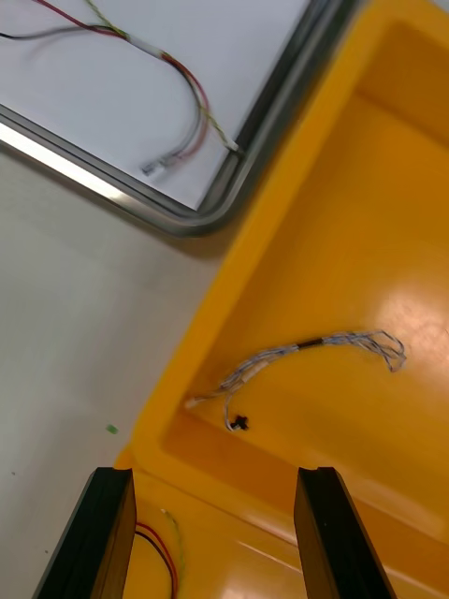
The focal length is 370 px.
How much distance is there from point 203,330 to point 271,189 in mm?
87

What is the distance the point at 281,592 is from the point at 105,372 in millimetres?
224

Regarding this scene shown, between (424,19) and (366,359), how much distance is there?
0.700 ft

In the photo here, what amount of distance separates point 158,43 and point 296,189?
155 millimetres

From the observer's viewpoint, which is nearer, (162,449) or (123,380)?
(162,449)

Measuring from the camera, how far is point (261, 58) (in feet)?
0.854

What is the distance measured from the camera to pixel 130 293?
0.884 feet

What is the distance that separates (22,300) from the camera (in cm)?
26.5

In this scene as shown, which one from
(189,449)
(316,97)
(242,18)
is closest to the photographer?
(316,97)

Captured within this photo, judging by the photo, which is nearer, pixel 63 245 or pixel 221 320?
pixel 221 320

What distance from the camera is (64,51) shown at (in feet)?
0.835

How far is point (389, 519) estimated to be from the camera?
28.2 cm

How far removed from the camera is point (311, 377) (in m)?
0.278

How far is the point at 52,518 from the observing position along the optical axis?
27.8 centimetres

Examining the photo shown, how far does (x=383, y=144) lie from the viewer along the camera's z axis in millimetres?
268

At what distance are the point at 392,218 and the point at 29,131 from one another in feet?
0.882

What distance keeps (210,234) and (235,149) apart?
2.48 inches

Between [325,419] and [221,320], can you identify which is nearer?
[221,320]

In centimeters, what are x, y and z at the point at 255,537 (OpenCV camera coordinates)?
(2.3, 14.2, 21.9)

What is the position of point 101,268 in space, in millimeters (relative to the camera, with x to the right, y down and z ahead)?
(-83, -22, 267)

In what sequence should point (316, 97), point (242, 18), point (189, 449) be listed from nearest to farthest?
1. point (316, 97)
2. point (189, 449)
3. point (242, 18)

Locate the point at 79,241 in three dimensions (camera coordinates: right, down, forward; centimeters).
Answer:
(-9.8, -4.2, 26.6)

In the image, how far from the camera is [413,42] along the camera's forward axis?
0.210 metres
